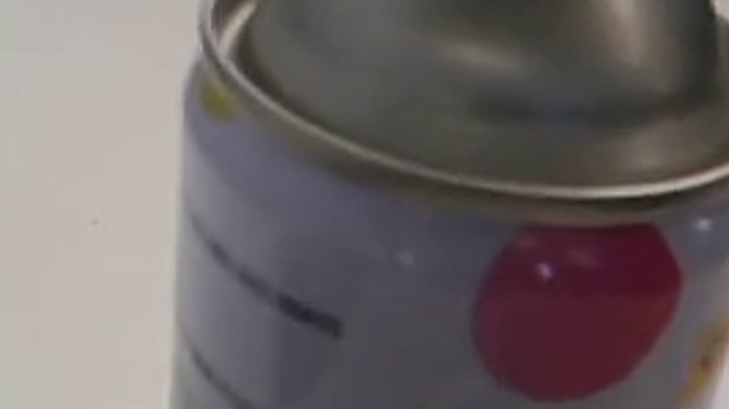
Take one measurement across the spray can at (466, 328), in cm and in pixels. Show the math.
True size ≈ 5.4 cm
Edge pixels: (179, 316), (726, 339)
Size in the image = √((726 - 179)² + (339 - 316)²) = 547 px
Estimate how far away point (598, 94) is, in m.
0.115
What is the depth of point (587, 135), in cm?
11.5
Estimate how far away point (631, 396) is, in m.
0.124
